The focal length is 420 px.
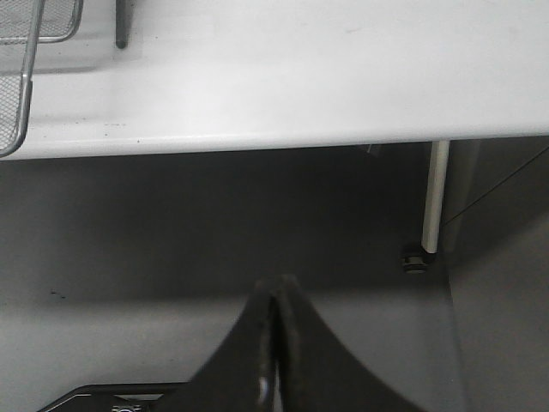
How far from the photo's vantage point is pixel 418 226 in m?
1.09

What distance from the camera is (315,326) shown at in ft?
0.28

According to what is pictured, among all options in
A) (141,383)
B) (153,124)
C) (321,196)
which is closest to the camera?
(153,124)

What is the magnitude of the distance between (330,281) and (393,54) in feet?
2.27

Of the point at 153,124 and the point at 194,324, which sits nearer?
the point at 153,124

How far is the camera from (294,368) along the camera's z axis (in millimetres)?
73

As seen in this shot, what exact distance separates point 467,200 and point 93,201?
0.89m

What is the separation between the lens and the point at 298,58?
44.0 cm

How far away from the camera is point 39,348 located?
983 millimetres

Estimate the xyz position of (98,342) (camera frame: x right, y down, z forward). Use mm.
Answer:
(-402, 338, 988)

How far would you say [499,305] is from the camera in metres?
0.72

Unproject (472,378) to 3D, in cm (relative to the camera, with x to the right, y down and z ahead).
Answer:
(41.8, 38.1, 88.9)

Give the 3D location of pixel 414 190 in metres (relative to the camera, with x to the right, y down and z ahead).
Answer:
(0.377, -0.013, 1.119)

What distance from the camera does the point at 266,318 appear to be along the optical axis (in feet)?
0.29

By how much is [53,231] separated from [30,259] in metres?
0.08

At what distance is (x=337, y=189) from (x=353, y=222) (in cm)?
9.9

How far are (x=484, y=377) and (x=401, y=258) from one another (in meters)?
0.32

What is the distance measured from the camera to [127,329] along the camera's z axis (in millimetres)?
997

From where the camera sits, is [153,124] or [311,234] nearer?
[153,124]

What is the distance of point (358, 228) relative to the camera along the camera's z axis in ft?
3.55

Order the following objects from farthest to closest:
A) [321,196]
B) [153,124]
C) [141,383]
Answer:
1. [321,196]
2. [141,383]
3. [153,124]

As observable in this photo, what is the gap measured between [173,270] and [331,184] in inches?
18.14

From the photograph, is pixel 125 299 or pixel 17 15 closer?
pixel 17 15
